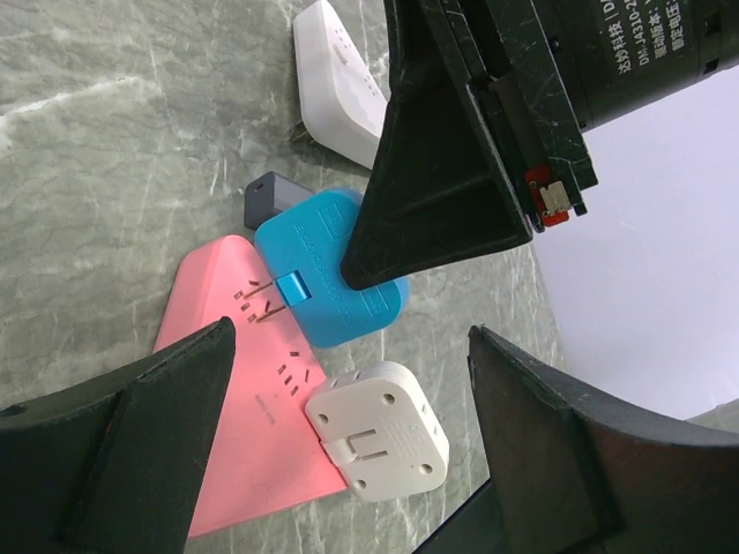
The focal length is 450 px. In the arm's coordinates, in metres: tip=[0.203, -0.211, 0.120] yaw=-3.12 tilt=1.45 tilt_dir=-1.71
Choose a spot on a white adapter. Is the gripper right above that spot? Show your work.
White adapter: pixel (373, 420)
Going straight down, the gripper lands at: (170, 385)
Error right in the picture ≈ 0.064 m
Error up in the picture ≈ -0.013 m
Picture right, in the arm's axes = (cos(yaw), sin(yaw)) = (cos(-3.12), sin(-3.12)) = (-1.000, -0.022)
Picture up, in the arm's axes = (-sin(yaw), cos(yaw)) = (0.022, -1.000)
Move = error right × picture right + error up × picture up = 0.064 × (-1.000, -0.022) + (-0.013) × (0.022, -1.000) = (-0.064, 0.012) m
Goal = tip + move = (0.203, -0.211) + (-0.064, 0.012) = (0.139, -0.199) m
Length of the move = √((-0.064)² + 0.012²) = 0.065 m
Lined up (within 0.02 m)? 0.065 ≥ 0.02, so no
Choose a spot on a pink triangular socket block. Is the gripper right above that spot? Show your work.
Pink triangular socket block: pixel (270, 466)
Going straight down, the gripper lands at: (170, 385)
Error right in the picture ≈ 0.029 m
Error up in the picture ≈ -0.035 m
Picture right, in the arm's axes = (cos(yaw), sin(yaw)) = (cos(-3.12), sin(-3.12)) = (-1.000, -0.022)
Picture up, in the arm's axes = (-sin(yaw), cos(yaw)) = (0.022, -1.000)
Move = error right × picture right + error up × picture up = 0.029 × (-1.000, -0.022) + (-0.035) × (0.022, -1.000) = (-0.030, 0.034) m
Goal = tip + move = (0.203, -0.211) + (-0.030, 0.034) = (0.173, -0.177) m
Length of the move = √((-0.030)² + 0.034²) = 0.045 m
Lined up (within 0.02 m)? 0.045 ≥ 0.02, so no
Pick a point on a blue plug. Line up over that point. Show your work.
Blue plug: pixel (301, 242)
Going straight down, the gripper lands at: (170, 385)
Error right in the picture ≈ 0.006 m
Error up in the picture ≈ 0.053 m
Picture right, in the arm's axes = (cos(yaw), sin(yaw)) = (cos(-3.12), sin(-3.12)) = (-1.000, -0.022)
Picture up, in the arm's axes = (-sin(yaw), cos(yaw)) = (0.022, -1.000)
Move = error right × picture right + error up × picture up = 0.006 × (-1.000, -0.022) + 0.053 × (0.022, -1.000) = (-0.005, -0.053) m
Goal = tip + move = (0.203, -0.211) + (-0.005, -0.053) = (0.198, -0.264) m
Length of the move = √((-0.005)² + (-0.053)²) = 0.053 m
Lined up to begin with (within 0.02 m)? 0.053 ≥ 0.02, so no
